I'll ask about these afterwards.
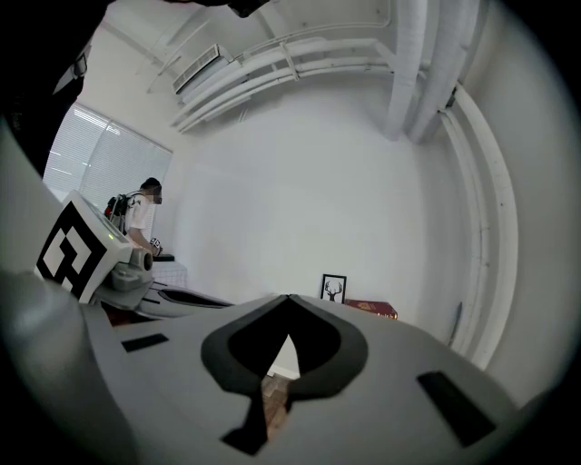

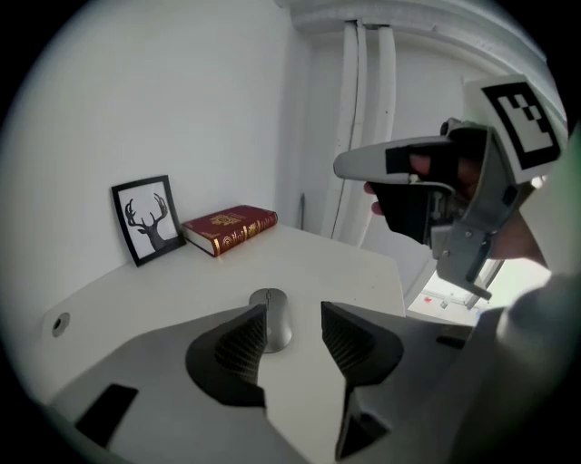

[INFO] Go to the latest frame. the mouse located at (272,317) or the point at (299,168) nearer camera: mouse located at (272,317)
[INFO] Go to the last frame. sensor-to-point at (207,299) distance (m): 0.2
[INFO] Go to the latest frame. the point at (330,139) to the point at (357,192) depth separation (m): 0.1
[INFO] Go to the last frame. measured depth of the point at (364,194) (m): 0.6
